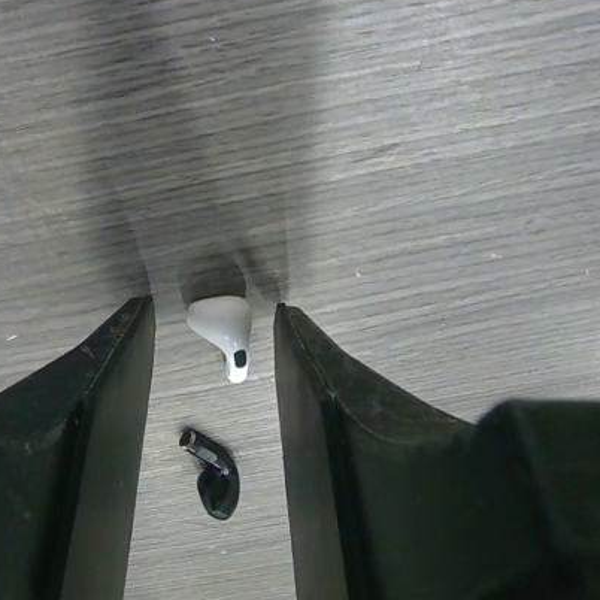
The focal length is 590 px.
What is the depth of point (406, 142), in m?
0.129
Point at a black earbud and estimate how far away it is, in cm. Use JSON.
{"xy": [217, 484], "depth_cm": 18.8}
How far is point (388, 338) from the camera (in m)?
0.165
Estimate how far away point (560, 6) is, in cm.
11.4
